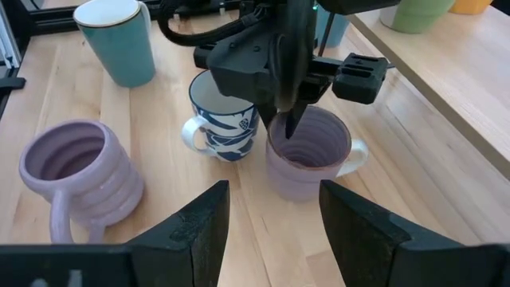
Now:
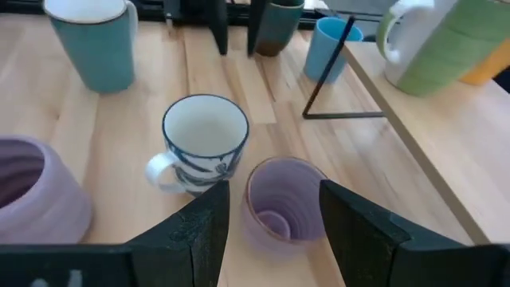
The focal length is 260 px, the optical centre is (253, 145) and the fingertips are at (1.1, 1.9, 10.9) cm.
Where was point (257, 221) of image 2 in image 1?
[285, 160]
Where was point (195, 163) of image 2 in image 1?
[222, 122]
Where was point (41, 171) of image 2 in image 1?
[102, 148]
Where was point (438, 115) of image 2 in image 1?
[435, 47]
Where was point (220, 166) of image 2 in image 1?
[243, 122]
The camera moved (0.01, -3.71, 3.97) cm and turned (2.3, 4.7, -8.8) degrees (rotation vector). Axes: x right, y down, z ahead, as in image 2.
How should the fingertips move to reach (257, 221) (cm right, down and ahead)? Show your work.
Match in image 1: (285, 160)
Lens distortion: small
Corrected for the turn = (285, 160) rotated by (-2.3, -4.7, 8.8) degrees = (260, 173)
Shift in y = 173 − 221 = -48 px
Pixels from centre = 173 − 145 = 28 px
Depth = (focal length × move down − pixels from centre × move ahead) ÷ shift = (260 × (-3.71) − 28 × 3.97) ÷ (-48) = (-964.6 − 111.16) ÷ (-48) = -1075.76 ÷ (-48) = 22.4 cm
Right of the camera = (x − centre x) × depth ÷ focal length = (257 − 253) × 22.4 ÷ 260 = 0.3 cm
Down from the camera = (y − centre y) × depth ÷ focal length = (221 − 145) × 22.4 ÷ 260 = 6.5 cm
Offset = (right, down, depth) − fingertips = (0.3, 6.5, 22.4) − (1.1, 1.9, 10.9) = (-0.8, 4.6, 11.5) cm
Is that point where the fingertips would close? no
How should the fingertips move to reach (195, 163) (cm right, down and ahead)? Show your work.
Match in image 1: (222, 122)
Lens distortion: small
Corrected for the turn = (222, 122) rotated by (-2.3, -4.7, 8.8) degrees = (203, 126)
Shift in y = 126 − 163 = -37 px
Pixels from centre = 126 − 145 = -19 px
Depth = (focal length × move down − pixels from centre × move ahead) ÷ shift = (260 × (-3.71) − (-19) × 3.97) ÷ (-37) = (-964.6 − (-75.43)) ÷ (-37) = -889.17 ÷ (-37) = 24.0 cm
Right of the camera = (x − centre x) × depth ÷ focal length = (195 − 253) × 24.0 ÷ 260 = -5.4 cm
Down from the camera = (y − centre y) × depth ÷ focal length = (163 − 145) × 24.0 ÷ 260 = 1.7 cm
Offset = (right, down, depth) − fingertips = (-5.4, 1.7, 24.0) − (1.1, 1.9, 10.9) = (-6.5, -0.2, 13.1) cm
Is that point where the fingertips would close? no
